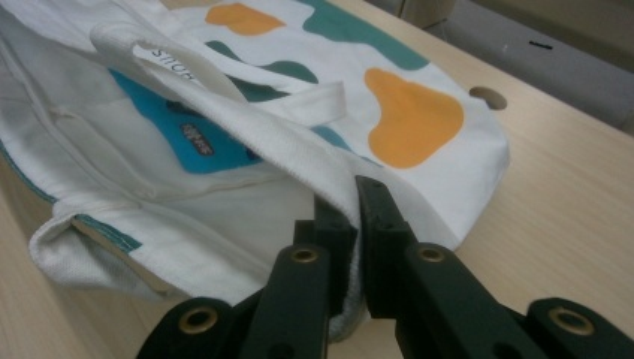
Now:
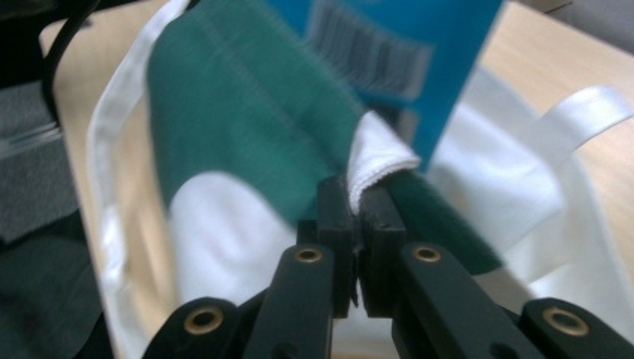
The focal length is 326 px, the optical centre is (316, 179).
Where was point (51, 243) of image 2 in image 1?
out of view
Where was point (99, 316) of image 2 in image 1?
out of view
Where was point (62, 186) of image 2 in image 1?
out of view
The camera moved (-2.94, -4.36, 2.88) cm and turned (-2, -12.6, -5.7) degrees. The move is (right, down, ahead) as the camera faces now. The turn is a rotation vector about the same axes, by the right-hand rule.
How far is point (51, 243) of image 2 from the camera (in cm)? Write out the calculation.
Same point in image 1: out of view, so can't triangulate
Depth by eye ~ 33.3 cm
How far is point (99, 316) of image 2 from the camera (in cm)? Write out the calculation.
Same point in image 1: out of view, so can't triangulate
Depth by eye ~ 29.0 cm
